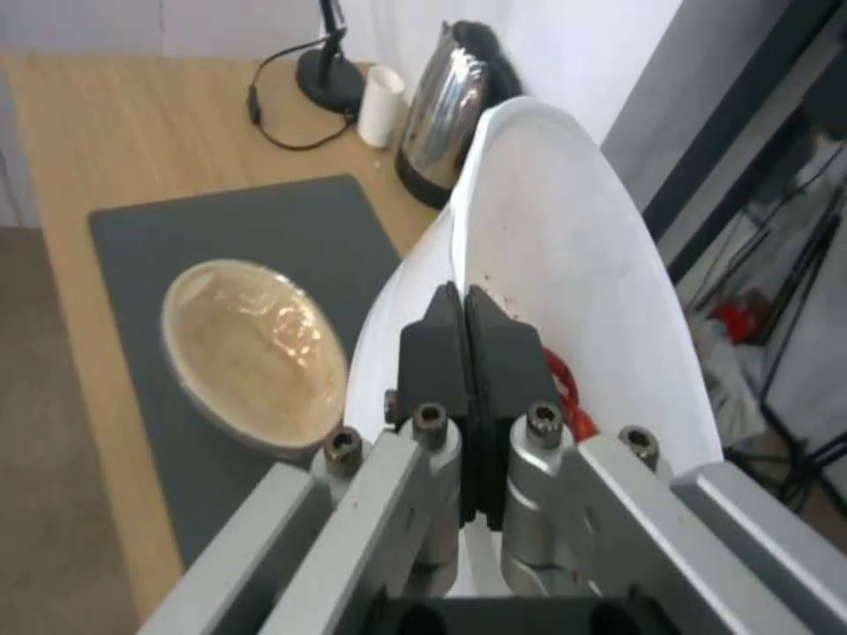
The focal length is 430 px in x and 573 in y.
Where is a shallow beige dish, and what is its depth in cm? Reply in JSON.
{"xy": [254, 351], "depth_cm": 49.2}
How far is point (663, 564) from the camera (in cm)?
6.2
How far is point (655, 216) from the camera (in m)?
0.730
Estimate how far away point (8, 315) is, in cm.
123.0
